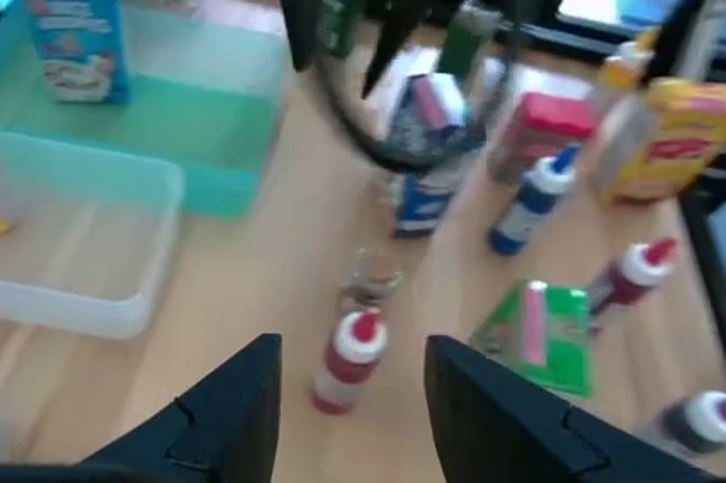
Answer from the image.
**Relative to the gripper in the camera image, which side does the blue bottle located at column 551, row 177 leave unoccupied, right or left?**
left

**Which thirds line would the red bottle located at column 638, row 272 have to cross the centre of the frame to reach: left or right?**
left

